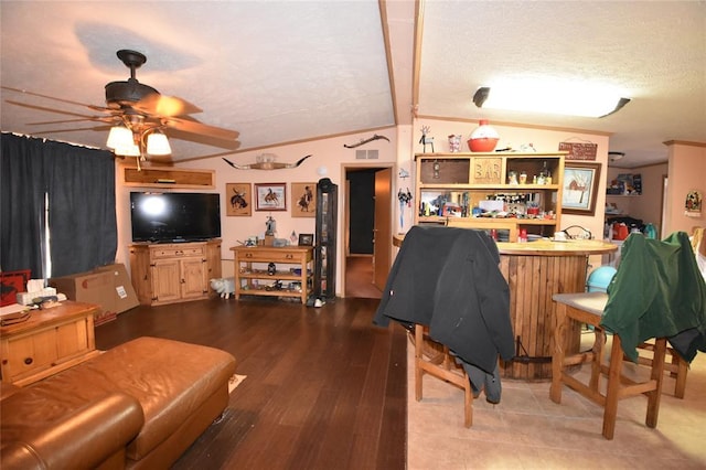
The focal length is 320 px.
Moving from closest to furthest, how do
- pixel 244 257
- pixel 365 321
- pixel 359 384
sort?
pixel 359 384
pixel 365 321
pixel 244 257

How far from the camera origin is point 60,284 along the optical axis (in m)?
3.54

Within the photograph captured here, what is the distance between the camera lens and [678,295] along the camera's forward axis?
1.90m

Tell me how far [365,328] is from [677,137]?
4463mm

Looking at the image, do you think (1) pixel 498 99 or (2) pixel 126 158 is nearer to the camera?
(1) pixel 498 99

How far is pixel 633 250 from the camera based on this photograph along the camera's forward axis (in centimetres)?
176

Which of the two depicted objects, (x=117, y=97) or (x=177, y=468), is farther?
(x=117, y=97)

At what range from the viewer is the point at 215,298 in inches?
187

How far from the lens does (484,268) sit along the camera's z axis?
180 centimetres

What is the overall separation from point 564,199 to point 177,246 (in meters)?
5.15

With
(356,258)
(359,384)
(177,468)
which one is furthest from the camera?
(356,258)

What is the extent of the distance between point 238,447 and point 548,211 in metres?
3.90

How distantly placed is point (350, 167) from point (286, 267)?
1.85 m

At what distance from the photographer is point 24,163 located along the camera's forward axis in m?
3.30

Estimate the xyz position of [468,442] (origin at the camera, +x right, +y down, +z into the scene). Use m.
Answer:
(0.67, 1.21, 1.85)

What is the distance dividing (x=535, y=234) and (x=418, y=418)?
283 centimetres

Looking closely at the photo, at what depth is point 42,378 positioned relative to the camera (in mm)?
2533

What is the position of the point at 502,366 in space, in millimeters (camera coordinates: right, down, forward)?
(1184, 1044, 2504)

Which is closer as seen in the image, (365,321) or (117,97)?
(117,97)

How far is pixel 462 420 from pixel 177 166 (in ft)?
16.9

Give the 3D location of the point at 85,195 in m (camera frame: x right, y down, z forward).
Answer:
(-3.33, -0.49, 3.93)

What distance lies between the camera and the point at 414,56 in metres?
2.23

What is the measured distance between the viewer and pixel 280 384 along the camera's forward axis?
8.05 feet
